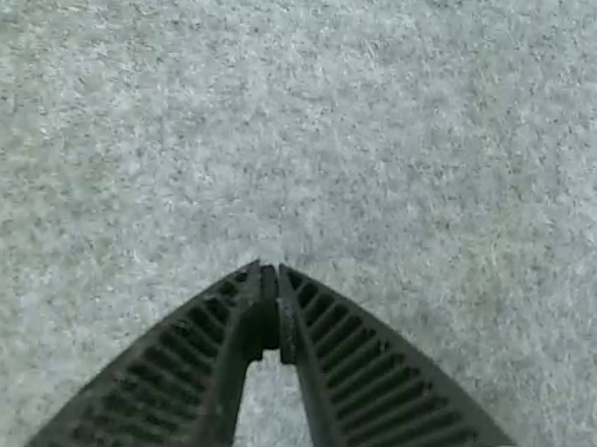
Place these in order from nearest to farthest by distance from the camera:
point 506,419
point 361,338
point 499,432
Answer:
point 499,432 → point 361,338 → point 506,419

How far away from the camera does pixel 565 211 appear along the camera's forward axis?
204 millimetres

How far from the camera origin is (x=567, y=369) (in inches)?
7.45

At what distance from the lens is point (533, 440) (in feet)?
0.60

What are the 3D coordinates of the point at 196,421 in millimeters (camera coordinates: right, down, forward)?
(-14, 28, 91)

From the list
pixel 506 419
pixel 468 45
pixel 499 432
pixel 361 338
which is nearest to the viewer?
pixel 499 432

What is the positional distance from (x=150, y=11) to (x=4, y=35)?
43mm

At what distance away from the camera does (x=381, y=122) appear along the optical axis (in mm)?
203

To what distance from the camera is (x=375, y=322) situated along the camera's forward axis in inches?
4.41

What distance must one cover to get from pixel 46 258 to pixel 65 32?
7.1cm

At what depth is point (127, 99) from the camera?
0.627 ft

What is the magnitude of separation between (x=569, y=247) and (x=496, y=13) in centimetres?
8.8

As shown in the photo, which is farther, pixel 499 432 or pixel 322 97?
pixel 322 97

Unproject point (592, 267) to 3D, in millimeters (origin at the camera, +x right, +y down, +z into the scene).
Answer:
(94, 14, 199)

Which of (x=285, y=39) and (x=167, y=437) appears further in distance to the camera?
(x=285, y=39)

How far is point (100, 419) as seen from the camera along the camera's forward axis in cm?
9.0

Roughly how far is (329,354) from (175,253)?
8.3 centimetres

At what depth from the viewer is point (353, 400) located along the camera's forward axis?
0.312 ft

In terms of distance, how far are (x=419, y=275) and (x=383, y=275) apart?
0.01 metres

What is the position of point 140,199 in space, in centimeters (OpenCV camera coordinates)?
(-4.5, -0.7, 18.2)

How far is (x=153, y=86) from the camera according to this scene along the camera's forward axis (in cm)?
19.4
